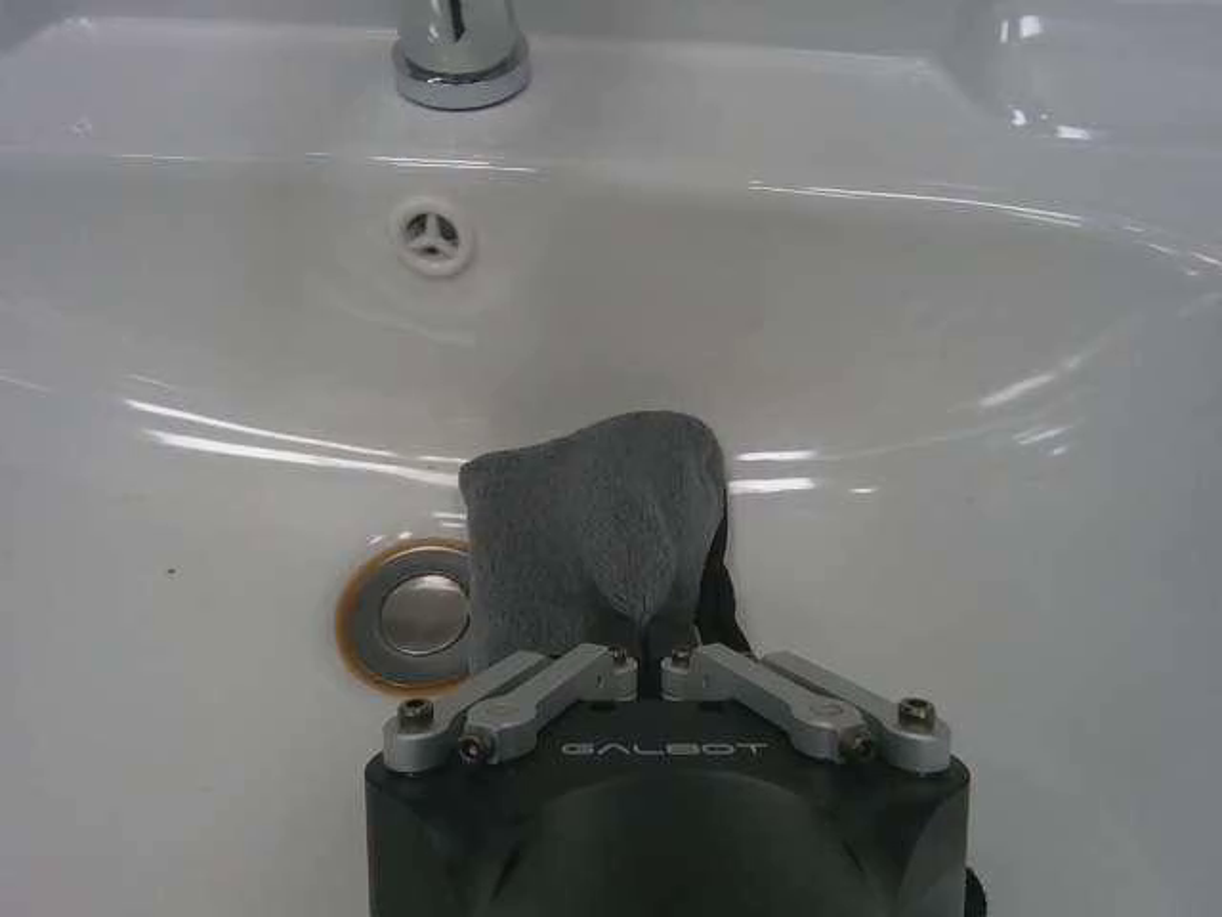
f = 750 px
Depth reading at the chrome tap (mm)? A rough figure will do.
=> 252
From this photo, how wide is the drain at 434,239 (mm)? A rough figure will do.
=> 27
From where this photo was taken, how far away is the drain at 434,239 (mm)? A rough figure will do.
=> 251
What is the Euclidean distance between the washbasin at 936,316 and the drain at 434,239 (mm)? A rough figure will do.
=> 170
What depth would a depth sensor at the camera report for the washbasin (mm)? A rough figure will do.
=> 245
